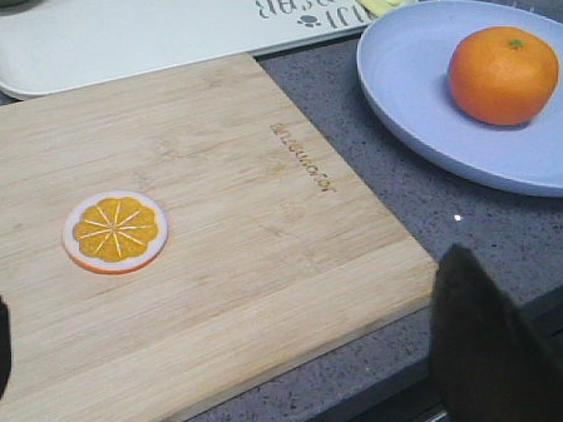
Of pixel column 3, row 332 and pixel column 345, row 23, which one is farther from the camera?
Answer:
pixel column 345, row 23
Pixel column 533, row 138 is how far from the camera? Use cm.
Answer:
45.4 cm
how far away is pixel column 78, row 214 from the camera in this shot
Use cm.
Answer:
33.9 cm
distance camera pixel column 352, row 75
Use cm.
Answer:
48.8 cm
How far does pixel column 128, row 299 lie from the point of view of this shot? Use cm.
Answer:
31.3 cm
